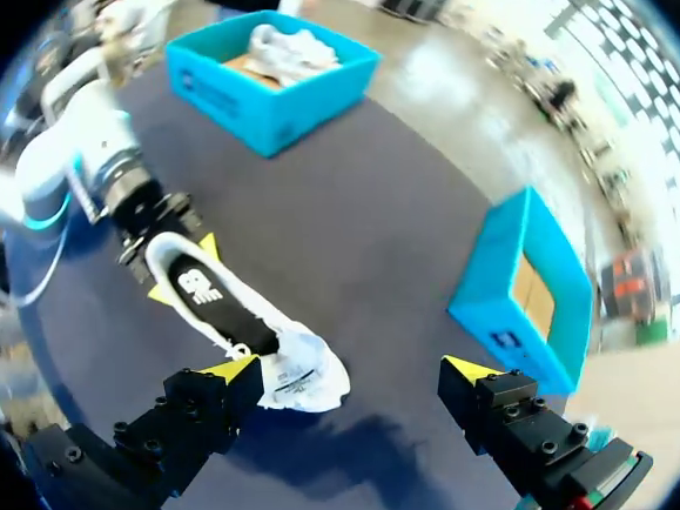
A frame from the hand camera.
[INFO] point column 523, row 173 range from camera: 219.1 cm
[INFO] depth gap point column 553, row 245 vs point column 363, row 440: 13.3 cm
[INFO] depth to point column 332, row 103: 42.1 cm
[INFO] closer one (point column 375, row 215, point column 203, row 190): point column 203, row 190
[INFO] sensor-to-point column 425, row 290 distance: 40.1 cm
